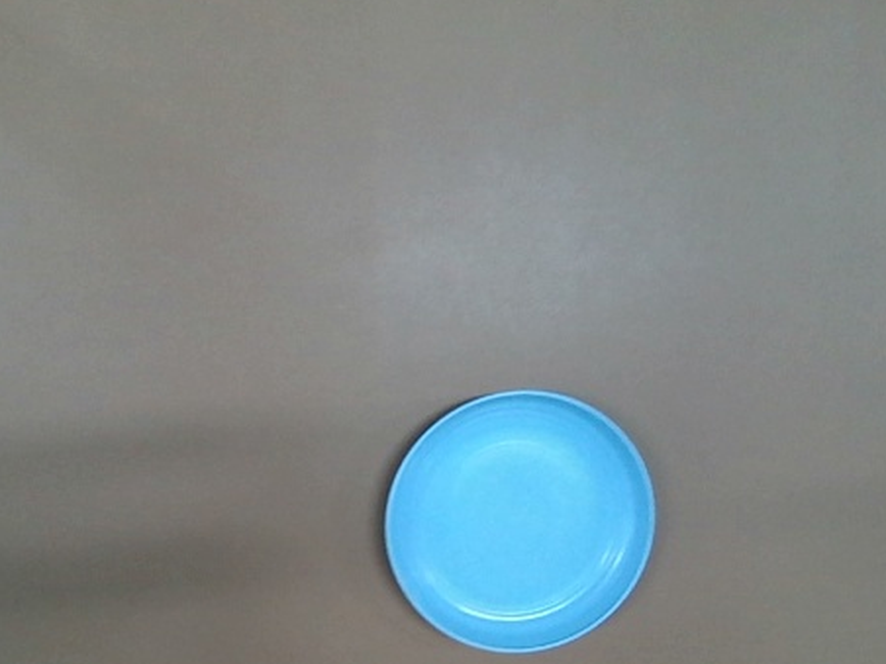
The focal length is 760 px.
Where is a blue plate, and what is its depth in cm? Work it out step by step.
Position in the image: (520, 500)
Opposite edges: (387, 521), (653, 521)
Apparent span = 653 − 387 = 266 px
True span ≈ 19.6 cm
Depth = focal length × true span ÷ apparent span = 760 × 19.6 ÷ 266 = 56.0 cm
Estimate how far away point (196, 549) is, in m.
0.57
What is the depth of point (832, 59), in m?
0.53
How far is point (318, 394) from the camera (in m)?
0.56
